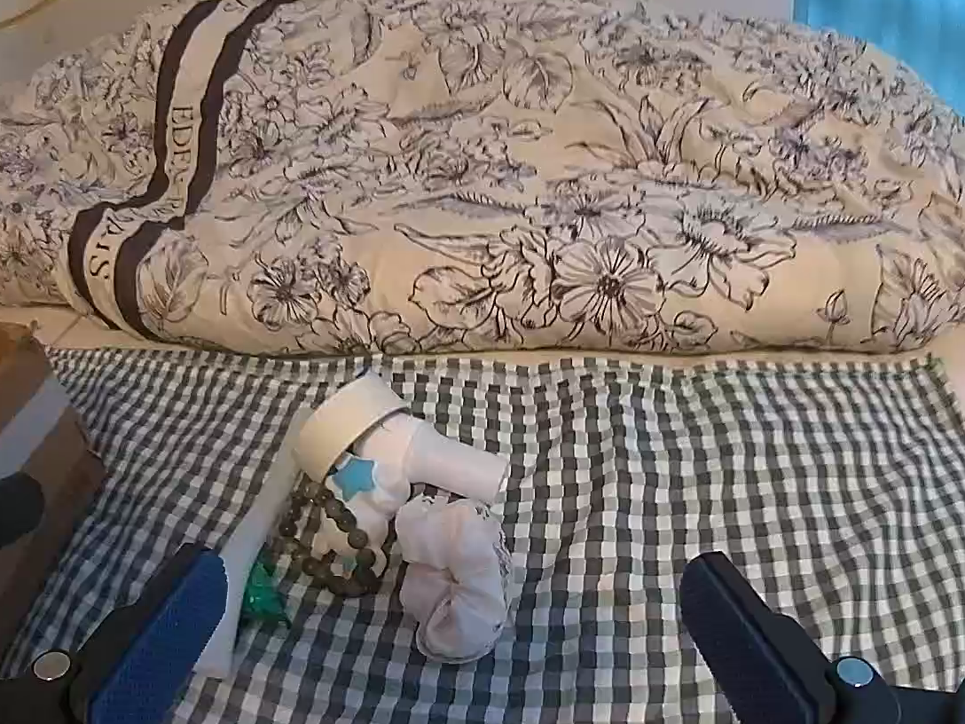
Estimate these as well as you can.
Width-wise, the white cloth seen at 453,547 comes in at 0.055 m.
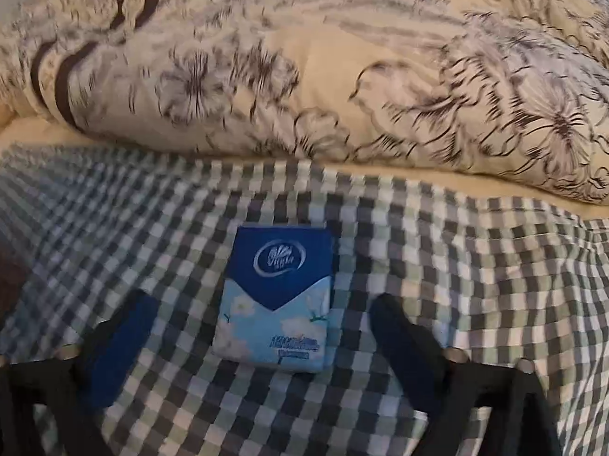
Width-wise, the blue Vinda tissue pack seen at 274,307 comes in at 0.051 m.
